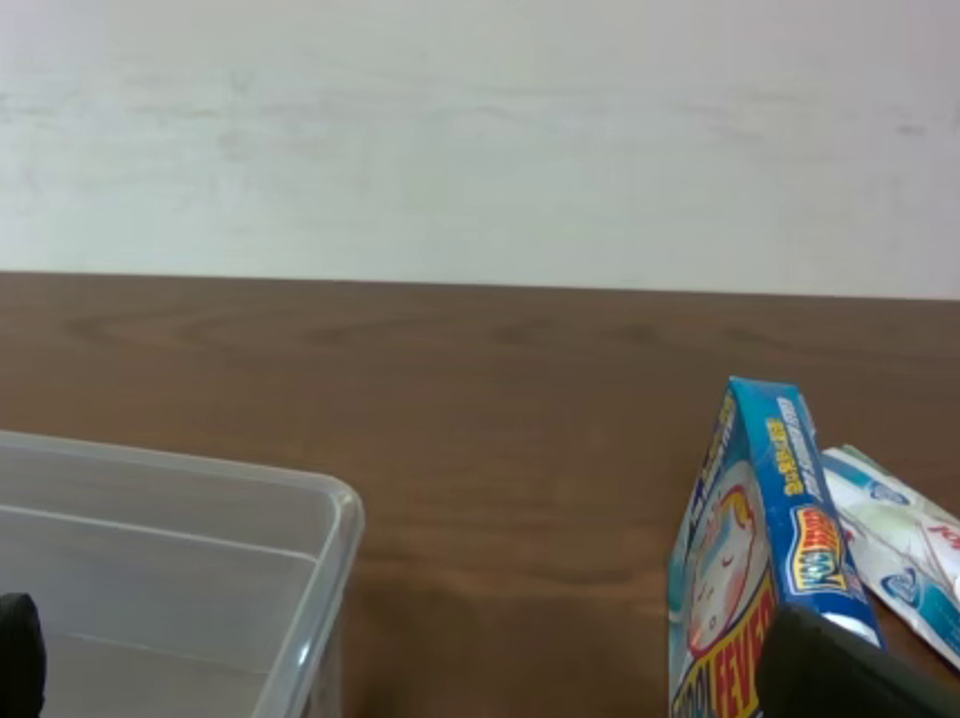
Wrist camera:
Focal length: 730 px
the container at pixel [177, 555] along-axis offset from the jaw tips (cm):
14
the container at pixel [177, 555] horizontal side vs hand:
left
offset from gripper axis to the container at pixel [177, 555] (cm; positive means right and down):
(-8, 9)
